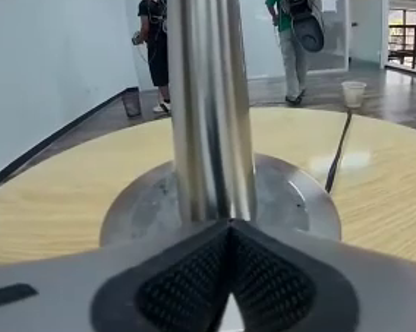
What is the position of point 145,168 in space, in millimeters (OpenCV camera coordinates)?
(-72, 5, 259)

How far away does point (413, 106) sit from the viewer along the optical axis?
1.834m

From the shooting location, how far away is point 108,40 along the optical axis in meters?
3.315

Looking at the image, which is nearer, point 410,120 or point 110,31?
point 410,120

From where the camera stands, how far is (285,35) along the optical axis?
210.9 cm

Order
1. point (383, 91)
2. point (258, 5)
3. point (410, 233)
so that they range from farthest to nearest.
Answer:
point (258, 5), point (383, 91), point (410, 233)

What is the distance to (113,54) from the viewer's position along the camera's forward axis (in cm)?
350.3

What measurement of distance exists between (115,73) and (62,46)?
4.437ft

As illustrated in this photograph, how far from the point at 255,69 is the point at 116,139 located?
4.172m

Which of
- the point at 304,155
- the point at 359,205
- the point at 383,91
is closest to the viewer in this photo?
the point at 359,205

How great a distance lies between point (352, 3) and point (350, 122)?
17.703ft

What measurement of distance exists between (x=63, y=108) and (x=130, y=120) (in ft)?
2.869

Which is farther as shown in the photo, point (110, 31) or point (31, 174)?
point (110, 31)

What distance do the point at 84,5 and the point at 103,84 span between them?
1.280 meters

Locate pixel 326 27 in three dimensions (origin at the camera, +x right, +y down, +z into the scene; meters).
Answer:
(2.270, -2.587, 3.306)

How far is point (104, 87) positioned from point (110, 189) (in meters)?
3.752

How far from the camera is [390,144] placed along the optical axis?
221 millimetres

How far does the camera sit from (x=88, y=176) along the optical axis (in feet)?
0.832

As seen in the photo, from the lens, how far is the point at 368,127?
266 millimetres

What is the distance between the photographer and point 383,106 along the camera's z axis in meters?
1.992

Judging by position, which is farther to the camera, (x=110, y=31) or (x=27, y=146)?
(x=110, y=31)

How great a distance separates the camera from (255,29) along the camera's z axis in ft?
11.547

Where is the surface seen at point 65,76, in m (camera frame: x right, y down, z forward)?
(-1.858, -1.045, 2.431)
